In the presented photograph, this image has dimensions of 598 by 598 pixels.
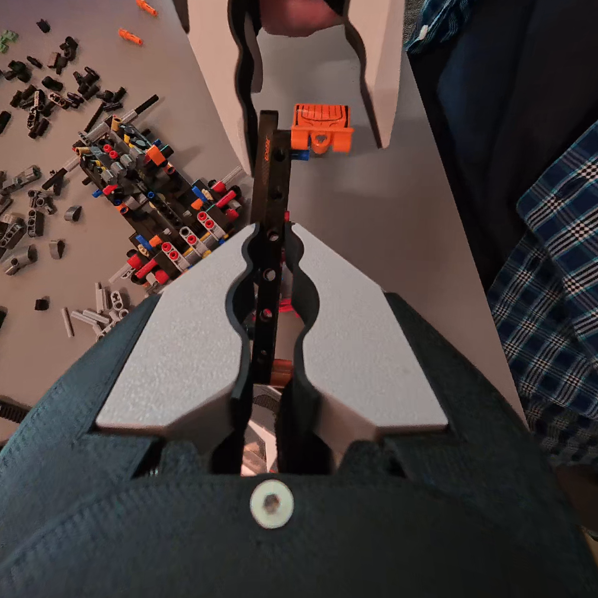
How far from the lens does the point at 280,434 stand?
0.784 ft

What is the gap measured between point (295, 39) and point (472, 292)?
25.5 centimetres

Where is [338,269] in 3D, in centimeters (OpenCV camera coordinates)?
(1.1, -1.0, 10.5)

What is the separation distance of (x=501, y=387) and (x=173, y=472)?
0.232 m

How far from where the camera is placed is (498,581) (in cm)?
4.8

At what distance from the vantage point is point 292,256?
119mm

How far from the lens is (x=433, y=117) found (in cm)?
27.6

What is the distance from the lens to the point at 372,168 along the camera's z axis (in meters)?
0.262

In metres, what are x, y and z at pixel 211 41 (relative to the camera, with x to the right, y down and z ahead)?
(-0.037, -0.109, 0.134)

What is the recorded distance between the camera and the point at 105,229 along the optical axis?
0.892 ft

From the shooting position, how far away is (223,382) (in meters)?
0.072

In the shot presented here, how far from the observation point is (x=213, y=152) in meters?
0.274

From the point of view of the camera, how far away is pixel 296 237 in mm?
118

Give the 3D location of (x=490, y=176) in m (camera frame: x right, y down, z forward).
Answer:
(0.129, -0.085, 0.239)

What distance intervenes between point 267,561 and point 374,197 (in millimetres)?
246
